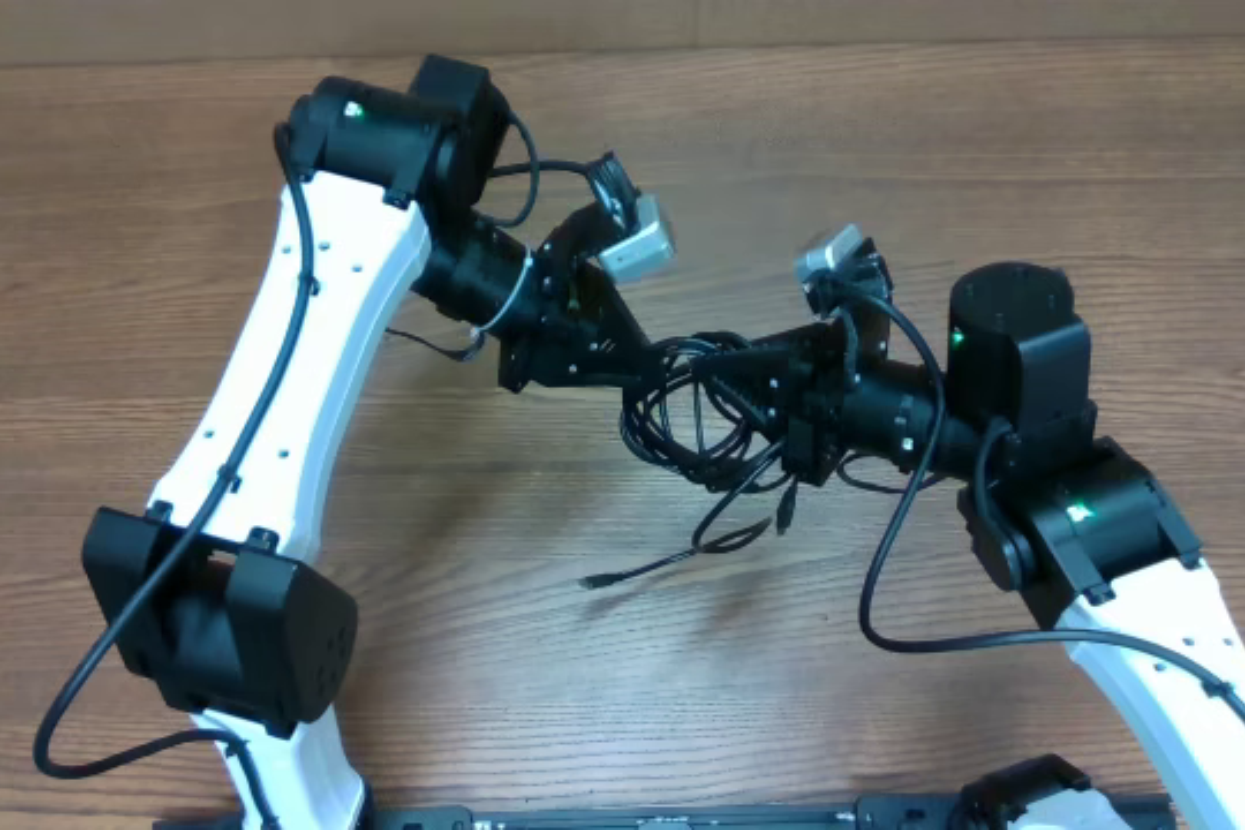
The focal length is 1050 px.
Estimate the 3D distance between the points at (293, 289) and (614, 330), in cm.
20.8
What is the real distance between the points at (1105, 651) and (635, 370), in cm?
30.9
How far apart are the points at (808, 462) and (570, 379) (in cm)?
15.0
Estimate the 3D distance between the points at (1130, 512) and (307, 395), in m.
0.39
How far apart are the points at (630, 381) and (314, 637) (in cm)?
26.8
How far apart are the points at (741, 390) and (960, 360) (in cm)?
15.7
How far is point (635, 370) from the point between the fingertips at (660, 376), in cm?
1.7
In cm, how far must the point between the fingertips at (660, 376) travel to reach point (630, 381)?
2.1
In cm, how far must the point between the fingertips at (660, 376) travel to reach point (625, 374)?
2.5
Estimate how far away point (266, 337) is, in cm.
46.7
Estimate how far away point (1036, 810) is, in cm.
66.5
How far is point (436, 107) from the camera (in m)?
0.51
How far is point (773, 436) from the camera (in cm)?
64.0
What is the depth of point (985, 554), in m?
0.53
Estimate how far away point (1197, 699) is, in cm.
45.3
